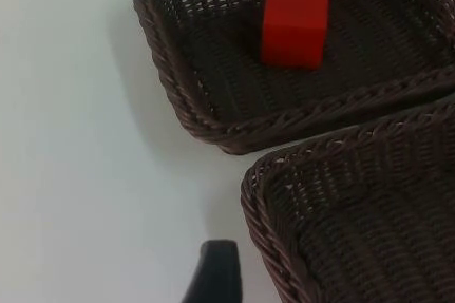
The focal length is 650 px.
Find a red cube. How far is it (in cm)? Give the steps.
Position in the image: (297, 7)
Edge pixels: (263, 23), (326, 27)
Span in the image = √((326 - 263)² + (27 - 23)²) = 63 px
Real span ≈ 4.9 cm
Depth = focal length · real span / span in the image = 650 · 4.9 / 63 = 50.6 cm
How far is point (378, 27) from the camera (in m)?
0.576
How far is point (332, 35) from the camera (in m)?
0.572
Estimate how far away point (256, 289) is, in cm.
45.5
